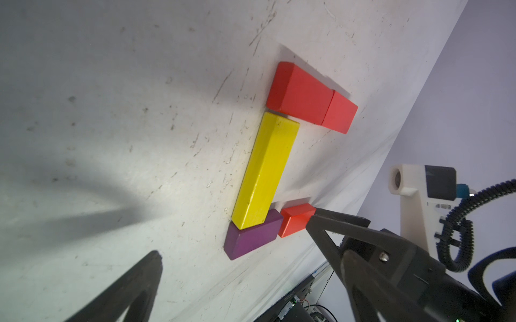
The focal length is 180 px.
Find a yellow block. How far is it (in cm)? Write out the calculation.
Location: (278, 129)
Endpoints: (243, 228), (282, 117)
Size in pixels = √((282 − 243)² + (228 − 117)²) = 118 px
Real size ≈ 8.8 cm
Distance from the camera = focal length × real size ÷ size in pixels = 180 × 8.8 ÷ 118 = 13.4 cm
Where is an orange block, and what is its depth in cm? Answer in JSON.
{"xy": [341, 112], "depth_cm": 17.0}
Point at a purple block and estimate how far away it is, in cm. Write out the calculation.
Location: (250, 238)
Endpoints: (224, 244), (282, 216)
Size in pixels = √((282 − 224)² + (244 − 216)²) = 64 px
Real size ≈ 6.2 cm
Distance from the camera = focal length × real size ÷ size in pixels = 180 × 6.2 ÷ 64 = 17.4 cm
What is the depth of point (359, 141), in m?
0.277
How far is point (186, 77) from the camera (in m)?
0.088
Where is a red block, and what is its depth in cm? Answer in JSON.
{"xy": [296, 215], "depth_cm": 20.5}
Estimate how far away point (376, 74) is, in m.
0.220
